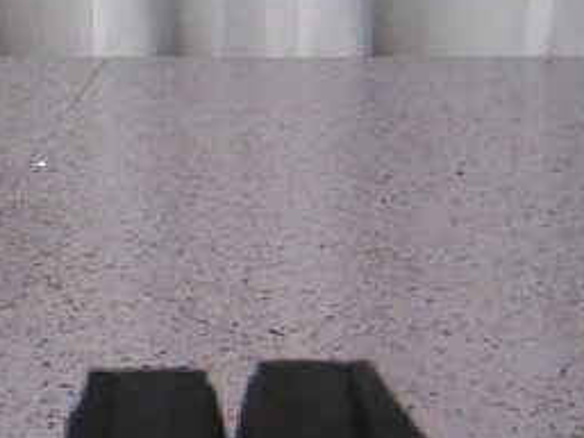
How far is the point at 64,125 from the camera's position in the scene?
573mm

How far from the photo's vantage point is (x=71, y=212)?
46.7 cm

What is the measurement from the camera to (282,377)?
10.6 cm

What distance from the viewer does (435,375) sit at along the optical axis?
14.02 inches

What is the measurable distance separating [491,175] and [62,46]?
0.342m

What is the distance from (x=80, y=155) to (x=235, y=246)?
0.427ft

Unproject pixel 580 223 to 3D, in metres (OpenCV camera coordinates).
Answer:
(0.116, 0.001, 0.466)

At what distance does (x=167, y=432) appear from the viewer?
0.308 ft

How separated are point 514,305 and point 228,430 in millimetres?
128

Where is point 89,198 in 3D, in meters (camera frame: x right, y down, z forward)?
(-0.088, -0.009, 0.481)

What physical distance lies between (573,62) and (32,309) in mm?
419

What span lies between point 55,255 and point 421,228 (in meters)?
0.147

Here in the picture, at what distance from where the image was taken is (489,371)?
360 millimetres

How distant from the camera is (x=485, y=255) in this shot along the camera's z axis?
435 millimetres

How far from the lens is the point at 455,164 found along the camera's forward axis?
0.524m

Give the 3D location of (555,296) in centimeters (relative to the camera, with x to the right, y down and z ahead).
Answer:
(9.2, 2.7, 40.7)

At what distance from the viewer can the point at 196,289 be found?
40.4 centimetres
